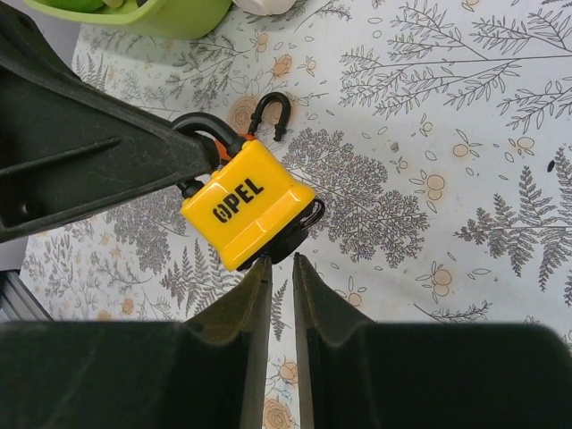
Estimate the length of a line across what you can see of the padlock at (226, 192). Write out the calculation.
Actual size ≈ 4.2 cm
Opposite edges: (194, 225), (269, 151)
Apparent size = √((269 − 194)² + (225 − 151)²) = 105 px
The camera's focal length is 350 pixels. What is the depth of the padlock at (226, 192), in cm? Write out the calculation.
Distance = focal length × actual size / apparent size = 350 × 4.2 / 105 = 14.0 cm
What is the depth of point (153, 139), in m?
0.136
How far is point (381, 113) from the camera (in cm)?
24.7
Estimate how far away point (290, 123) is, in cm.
28.9
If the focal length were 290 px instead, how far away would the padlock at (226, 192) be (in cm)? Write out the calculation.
Distance = focal length × actual size / apparent size = 290 × 4.2 / 105 = 11.6 cm
